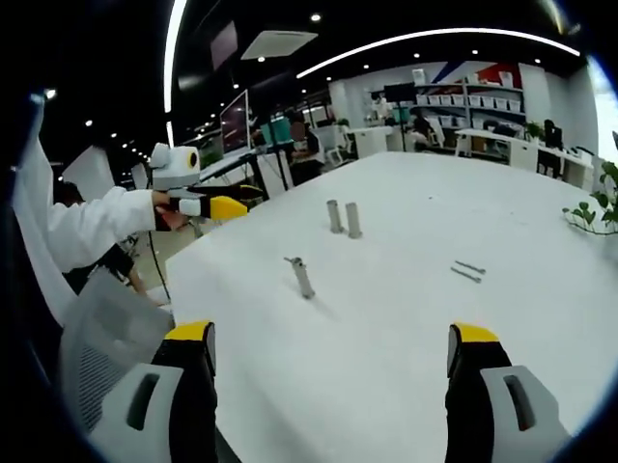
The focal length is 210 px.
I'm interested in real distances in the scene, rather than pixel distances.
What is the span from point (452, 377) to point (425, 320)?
15.5 centimetres

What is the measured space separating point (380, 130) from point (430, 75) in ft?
9.323

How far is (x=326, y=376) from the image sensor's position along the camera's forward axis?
6.75 inches

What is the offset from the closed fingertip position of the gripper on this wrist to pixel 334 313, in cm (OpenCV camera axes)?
(1.2, 3.3, 11.8)

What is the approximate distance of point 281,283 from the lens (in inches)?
12.31

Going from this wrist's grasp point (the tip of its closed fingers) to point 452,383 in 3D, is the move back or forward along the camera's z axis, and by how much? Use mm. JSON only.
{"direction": "back", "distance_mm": 69}

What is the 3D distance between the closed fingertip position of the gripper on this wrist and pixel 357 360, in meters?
0.092

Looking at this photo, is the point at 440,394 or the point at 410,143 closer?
the point at 440,394

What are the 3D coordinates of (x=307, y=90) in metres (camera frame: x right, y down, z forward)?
(-0.438, -4.542, 5.191)

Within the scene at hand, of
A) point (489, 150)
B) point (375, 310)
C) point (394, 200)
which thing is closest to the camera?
point (375, 310)

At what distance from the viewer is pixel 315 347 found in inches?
8.07

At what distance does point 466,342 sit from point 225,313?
0.992ft

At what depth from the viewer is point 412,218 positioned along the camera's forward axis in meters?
0.396

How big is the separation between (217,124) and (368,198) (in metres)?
5.629

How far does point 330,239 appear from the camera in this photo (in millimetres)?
392

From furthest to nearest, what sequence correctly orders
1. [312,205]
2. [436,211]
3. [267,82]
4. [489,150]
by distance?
[489,150]
[267,82]
[312,205]
[436,211]

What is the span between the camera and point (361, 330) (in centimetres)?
21.3

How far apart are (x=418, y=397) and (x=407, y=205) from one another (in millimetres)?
403

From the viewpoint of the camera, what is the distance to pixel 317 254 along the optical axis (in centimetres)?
35.9

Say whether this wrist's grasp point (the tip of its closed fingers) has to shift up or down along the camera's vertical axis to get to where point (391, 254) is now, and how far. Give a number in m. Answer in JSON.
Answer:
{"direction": "up", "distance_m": 0.034}

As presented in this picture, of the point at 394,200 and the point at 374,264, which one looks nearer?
the point at 374,264

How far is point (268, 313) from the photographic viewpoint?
0.260 m

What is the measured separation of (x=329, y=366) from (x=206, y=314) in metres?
0.213

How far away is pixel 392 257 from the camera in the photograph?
310 mm

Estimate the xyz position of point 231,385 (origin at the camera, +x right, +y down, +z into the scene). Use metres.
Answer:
(-0.102, 0.167, 0.169)

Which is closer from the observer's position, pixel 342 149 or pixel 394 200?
pixel 394 200

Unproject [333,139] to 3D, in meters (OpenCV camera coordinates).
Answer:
(0.187, -1.521, 2.961)
